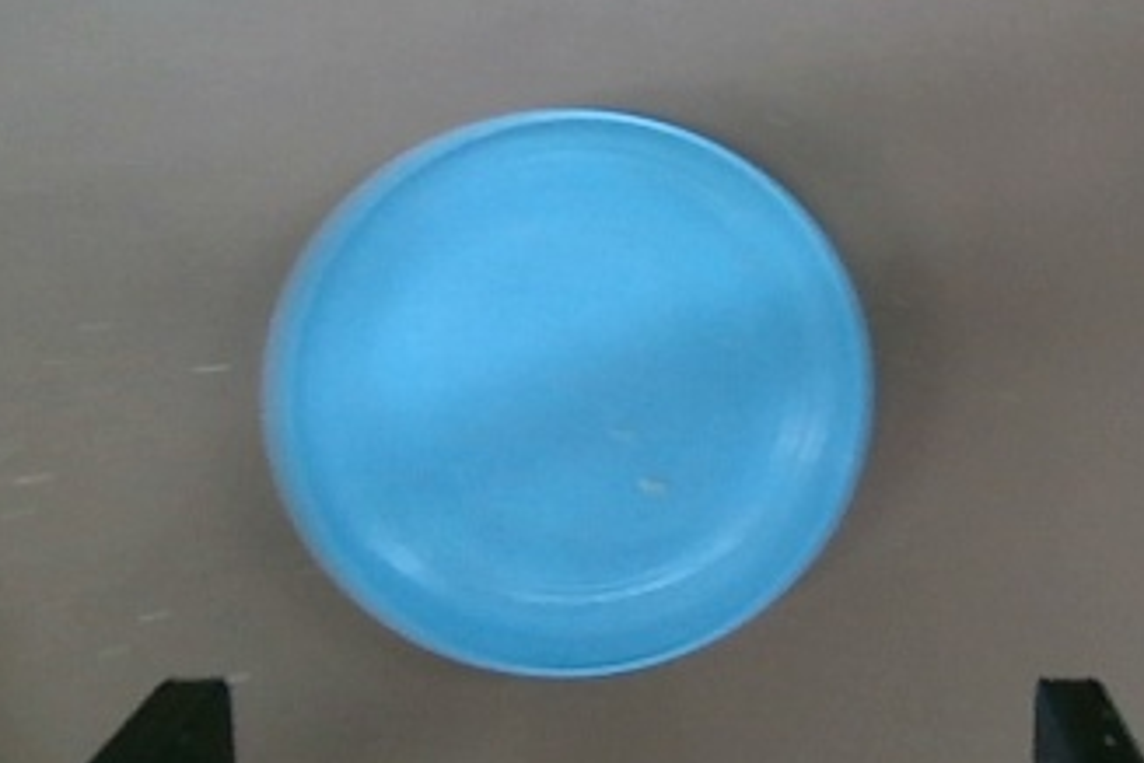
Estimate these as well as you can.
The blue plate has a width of 20 centimetres.
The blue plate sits 47 centimetres from the camera.
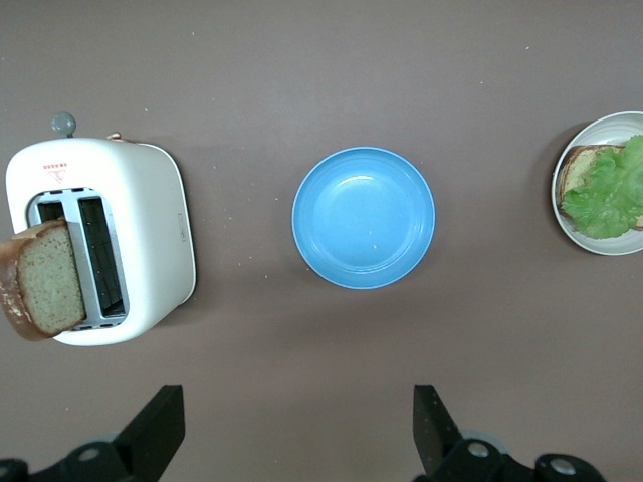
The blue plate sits 55 centimetres from the camera.
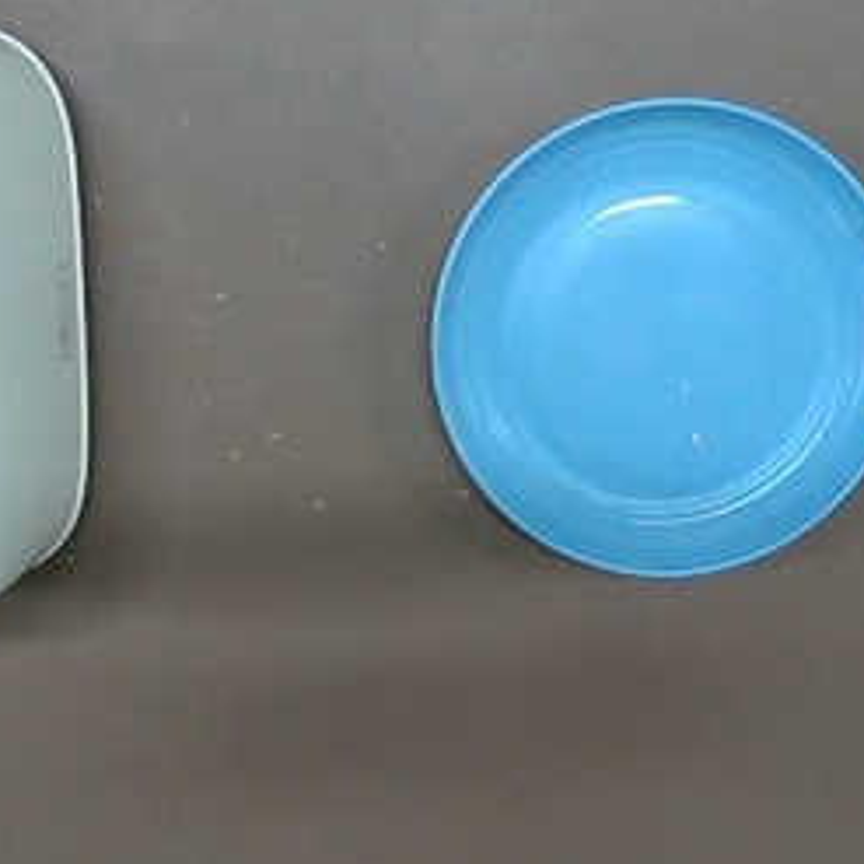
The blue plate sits 57 centimetres from the camera.
